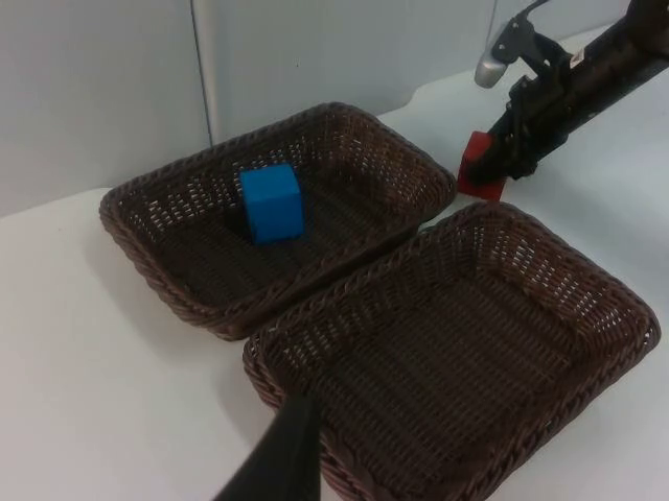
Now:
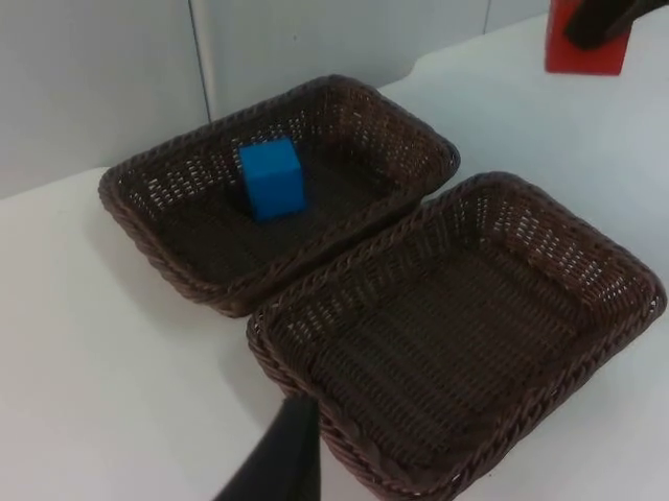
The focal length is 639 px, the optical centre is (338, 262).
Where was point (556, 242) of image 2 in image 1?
[552, 272]
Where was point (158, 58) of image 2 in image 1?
[162, 83]
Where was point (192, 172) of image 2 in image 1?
[193, 195]
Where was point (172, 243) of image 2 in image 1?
[171, 265]
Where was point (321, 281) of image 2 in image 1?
[318, 306]
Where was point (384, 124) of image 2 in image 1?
[383, 152]
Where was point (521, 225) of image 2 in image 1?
[517, 255]
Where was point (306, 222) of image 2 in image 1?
[304, 247]
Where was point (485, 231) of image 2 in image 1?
[481, 259]
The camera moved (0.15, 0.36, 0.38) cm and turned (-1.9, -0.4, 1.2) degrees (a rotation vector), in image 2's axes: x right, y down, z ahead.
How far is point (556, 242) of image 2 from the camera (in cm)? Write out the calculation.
Match in image 1: (552, 272)
Lens distortion: small
Without the rotation = (552, 272) rotated by (1.9, 0.4, -1.2) degrees = (557, 246)
Disparity in y = 246 - 242 = 4 px, too small to triangulate
Estimated depth ~ 55.7 cm
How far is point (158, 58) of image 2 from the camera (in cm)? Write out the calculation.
Match in image 1: (162, 83)
Lens distortion: small
Without the rotation = (162, 83) rotated by (1.9, 0.4, -1.2) degrees = (161, 64)
Disparity in y = 64 - 58 = 6 px, too small to triangulate
Estimated depth ~ 63.2 cm
